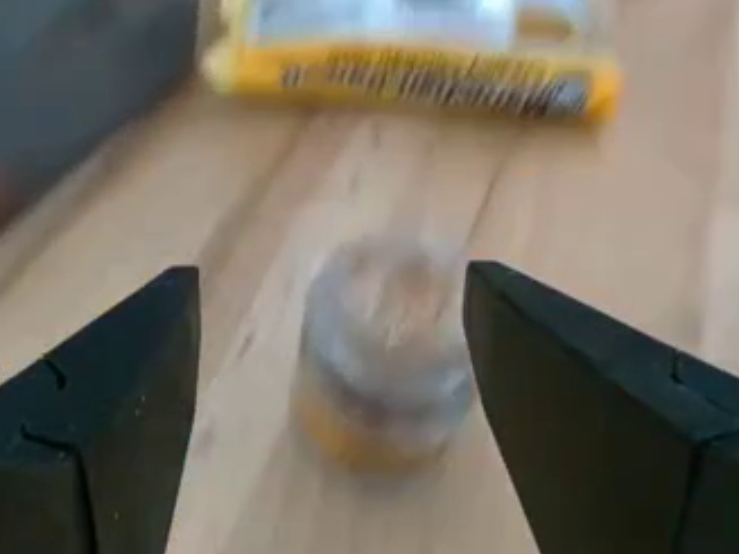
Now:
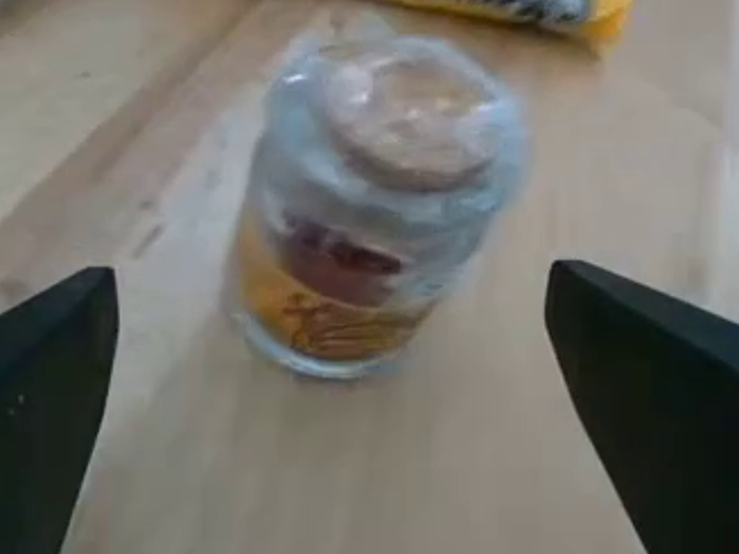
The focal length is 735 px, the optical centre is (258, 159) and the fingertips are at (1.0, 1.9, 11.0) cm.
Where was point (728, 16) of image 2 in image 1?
[721, 71]
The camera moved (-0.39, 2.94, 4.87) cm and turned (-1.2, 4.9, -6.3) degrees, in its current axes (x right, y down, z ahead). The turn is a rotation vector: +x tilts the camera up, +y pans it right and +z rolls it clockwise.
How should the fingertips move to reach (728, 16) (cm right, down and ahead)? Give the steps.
In image 1: (721, 71)
Lens distortion: small
Corrected for the turn = (721, 71) rotated by (1.2, -4.9, 6.3) degrees = (646, 106)
Parallax in y = 106 - 16 = 90 px
Pixels from centre = 106 - 159 = -53 px
Depth = (focal length * move down - pixels from centre * move ahead) / parallax = (735 * 2.94 - (-53) * 4.87) / 90 = (2160.9 - (-258.11)) / 90 = 2419.01 / 90 = 26.9 cm
Right of the camera ≈ 17.4 cm
Down from the camera ≈ -5.3 cm
Offset = (right, down, depth) - fingertips = (17.4, -5.3, 26.9) - (1.0, 1.9, 11.0) = (16.4, -7.2, 15.9) cm
Is that point where the fingertips would close? no
